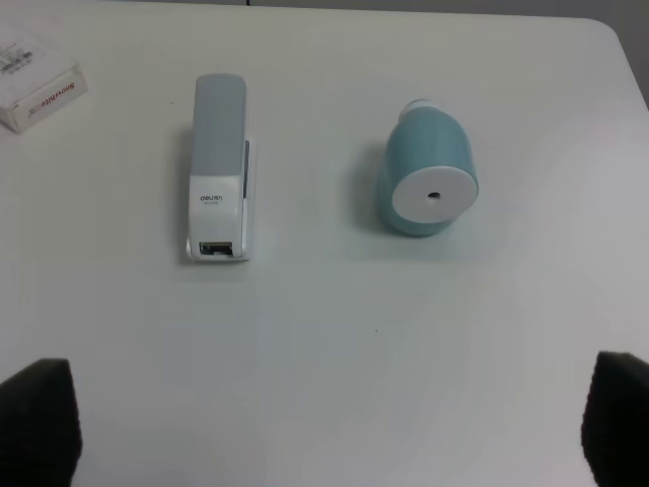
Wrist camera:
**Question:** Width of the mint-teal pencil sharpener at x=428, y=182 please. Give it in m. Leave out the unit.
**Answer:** 0.071

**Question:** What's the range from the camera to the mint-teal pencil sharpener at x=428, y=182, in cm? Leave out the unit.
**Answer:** 41.0

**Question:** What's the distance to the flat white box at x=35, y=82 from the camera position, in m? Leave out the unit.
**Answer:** 0.526

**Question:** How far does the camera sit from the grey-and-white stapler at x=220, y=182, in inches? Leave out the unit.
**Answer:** 16.8

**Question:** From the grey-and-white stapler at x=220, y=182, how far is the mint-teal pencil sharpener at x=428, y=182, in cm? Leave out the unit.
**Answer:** 14.3

